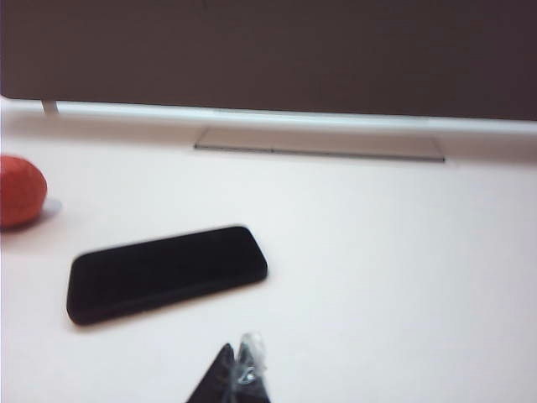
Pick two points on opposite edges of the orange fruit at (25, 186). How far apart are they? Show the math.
Actual span ~ 7.5 cm
Opposite edges: (25, 159), (25, 227)
Span in pixels = 227 - 159 = 68 px
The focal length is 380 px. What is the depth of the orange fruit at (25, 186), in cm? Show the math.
Depth = focal length * actual span / span in pixels = 380 * 7.5 / 68 = 41.9 cm
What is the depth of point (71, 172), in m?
0.52
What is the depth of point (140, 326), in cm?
29.5
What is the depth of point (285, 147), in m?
0.59
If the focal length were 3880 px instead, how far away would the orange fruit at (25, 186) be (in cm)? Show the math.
Depth = focal length * actual span / span in pixels = 3880 * 7.5 / 68 = 427.9 cm
